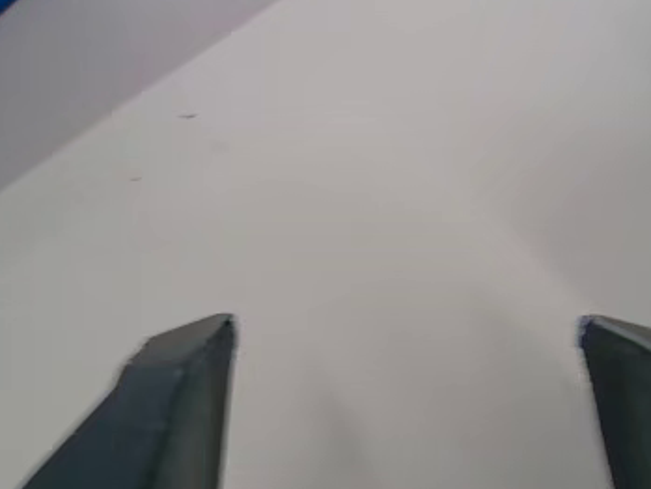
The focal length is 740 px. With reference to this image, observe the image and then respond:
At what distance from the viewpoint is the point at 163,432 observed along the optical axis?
6.6 cm

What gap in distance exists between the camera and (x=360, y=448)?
13.0 cm

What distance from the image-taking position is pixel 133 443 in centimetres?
6.6

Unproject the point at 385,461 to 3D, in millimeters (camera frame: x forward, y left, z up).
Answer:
(127, -10, -39)

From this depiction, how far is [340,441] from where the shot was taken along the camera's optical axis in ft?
0.44

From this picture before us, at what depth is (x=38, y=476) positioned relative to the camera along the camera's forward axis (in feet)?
0.21

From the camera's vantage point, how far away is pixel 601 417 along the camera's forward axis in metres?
0.09

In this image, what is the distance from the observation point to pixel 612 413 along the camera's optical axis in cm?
8.8

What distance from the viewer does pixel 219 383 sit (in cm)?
9.4

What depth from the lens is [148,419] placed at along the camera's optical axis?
0.07 meters
